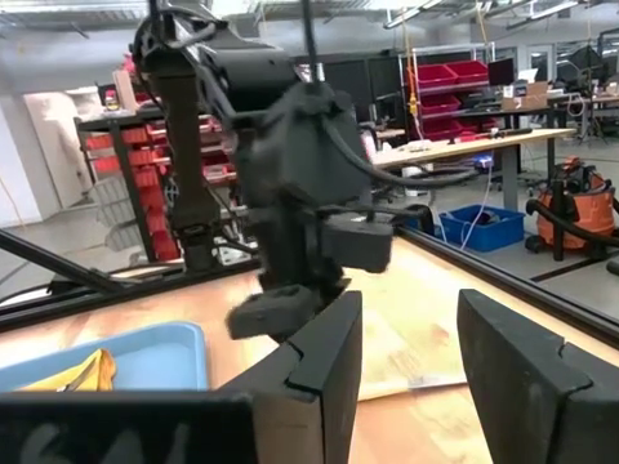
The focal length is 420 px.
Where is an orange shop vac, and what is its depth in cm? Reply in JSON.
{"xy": [574, 205], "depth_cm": 242.0}
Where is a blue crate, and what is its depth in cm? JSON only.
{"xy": [493, 236], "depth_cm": 287.9}
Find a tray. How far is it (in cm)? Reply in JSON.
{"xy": [157, 352], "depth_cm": 50.1}
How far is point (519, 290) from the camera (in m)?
0.525
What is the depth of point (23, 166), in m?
4.400
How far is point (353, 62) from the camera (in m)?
4.168
